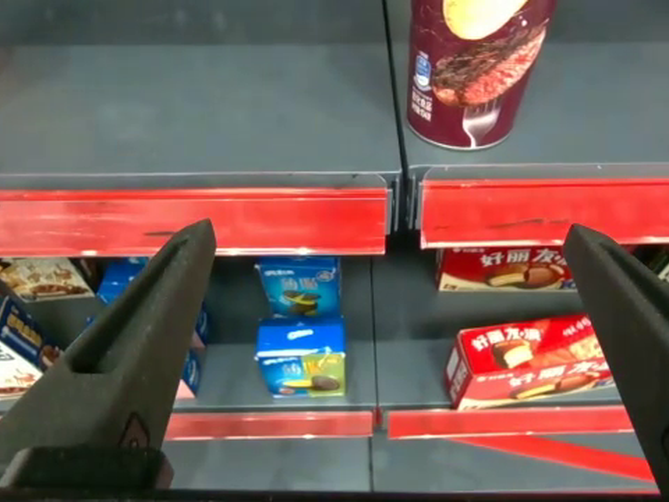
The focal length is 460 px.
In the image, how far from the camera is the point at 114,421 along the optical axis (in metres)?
0.07

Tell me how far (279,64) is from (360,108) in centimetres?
7.4

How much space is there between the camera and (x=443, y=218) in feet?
0.85

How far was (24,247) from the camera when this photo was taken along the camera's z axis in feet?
0.90

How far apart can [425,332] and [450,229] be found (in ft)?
1.25

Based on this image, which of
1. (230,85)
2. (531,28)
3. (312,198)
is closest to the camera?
(531,28)

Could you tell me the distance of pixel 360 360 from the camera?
0.60 m

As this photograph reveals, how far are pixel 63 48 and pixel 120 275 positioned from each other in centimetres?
28.1

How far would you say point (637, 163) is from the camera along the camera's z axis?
0.821 feet

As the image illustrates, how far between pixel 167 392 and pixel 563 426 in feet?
1.98

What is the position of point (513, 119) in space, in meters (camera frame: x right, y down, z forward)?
(0.104, -0.077, 0.260)

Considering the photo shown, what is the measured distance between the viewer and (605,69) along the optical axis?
304mm

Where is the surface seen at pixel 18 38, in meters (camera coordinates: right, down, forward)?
(-0.236, -0.159, 0.353)

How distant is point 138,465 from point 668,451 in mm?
88

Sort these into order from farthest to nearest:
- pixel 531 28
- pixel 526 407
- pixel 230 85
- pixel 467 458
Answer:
pixel 467 458, pixel 526 407, pixel 230 85, pixel 531 28

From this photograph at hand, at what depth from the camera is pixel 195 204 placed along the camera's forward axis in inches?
10.22

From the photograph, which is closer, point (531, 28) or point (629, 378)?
point (629, 378)

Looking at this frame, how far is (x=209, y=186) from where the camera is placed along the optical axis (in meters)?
0.26

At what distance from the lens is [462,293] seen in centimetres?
65.0

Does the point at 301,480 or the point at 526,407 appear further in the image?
the point at 301,480

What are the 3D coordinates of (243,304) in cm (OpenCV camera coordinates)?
(-12.9, 7.7, 65.5)

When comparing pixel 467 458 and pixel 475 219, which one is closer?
pixel 475 219

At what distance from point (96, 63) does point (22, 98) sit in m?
0.05
